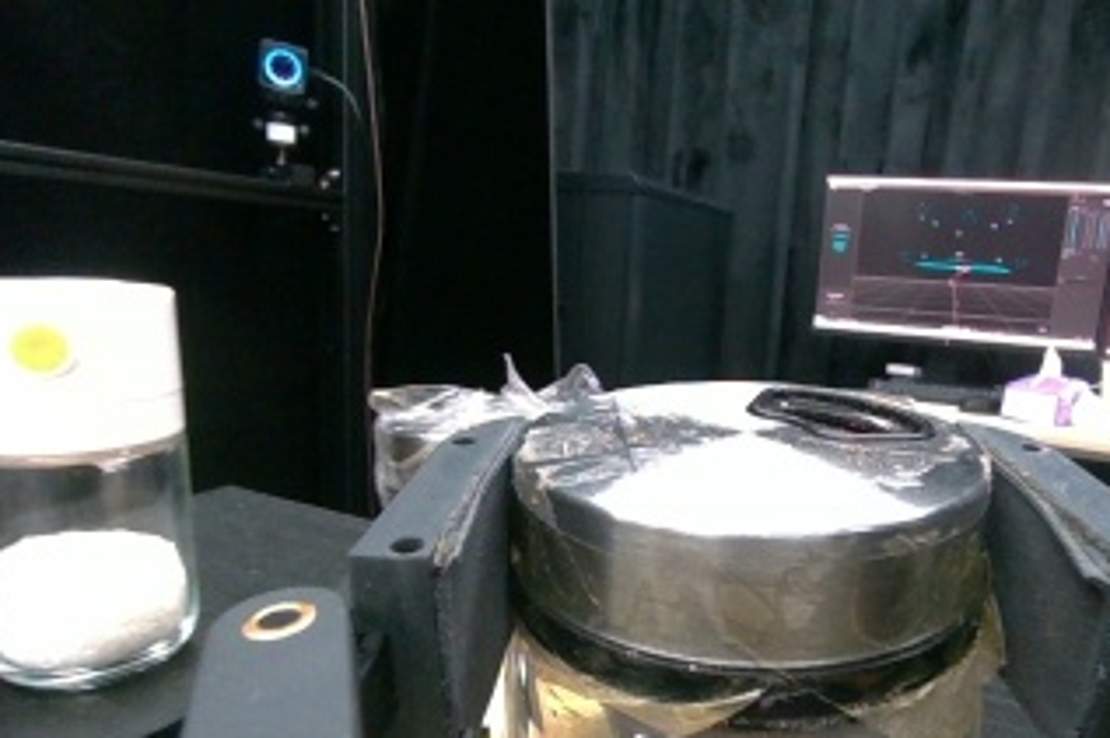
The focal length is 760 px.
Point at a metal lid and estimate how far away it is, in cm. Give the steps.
Location: (751, 515)
Opposite edges: (523, 524), (975, 524)
Size in the image = 975 - 523 = 452 px
Real size ≈ 4.5 cm
Depth = focal length · real size / size in the image = 760 · 4.5 / 452 = 7.6 cm
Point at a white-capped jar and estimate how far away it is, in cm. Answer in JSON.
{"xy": [57, 344], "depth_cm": 21.6}
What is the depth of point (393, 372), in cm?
152.7
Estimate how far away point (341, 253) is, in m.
1.413
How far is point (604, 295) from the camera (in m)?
1.575
